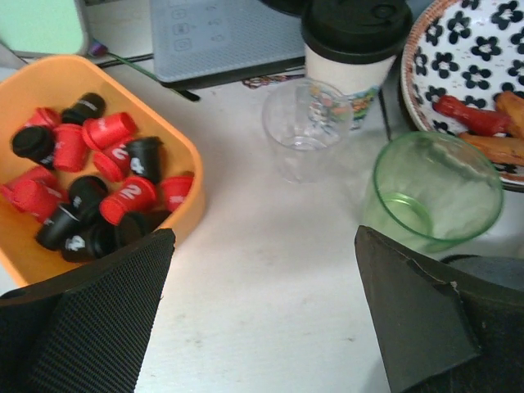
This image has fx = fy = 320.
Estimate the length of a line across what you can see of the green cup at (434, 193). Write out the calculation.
Real size ≈ 8.1 cm
Opposite edges: (375, 163), (493, 223)
Size in pixels = √((493 − 375)² + (223 − 163)²) = 132 px
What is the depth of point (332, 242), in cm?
28.8
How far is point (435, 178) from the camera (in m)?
0.258
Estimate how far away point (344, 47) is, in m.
0.238
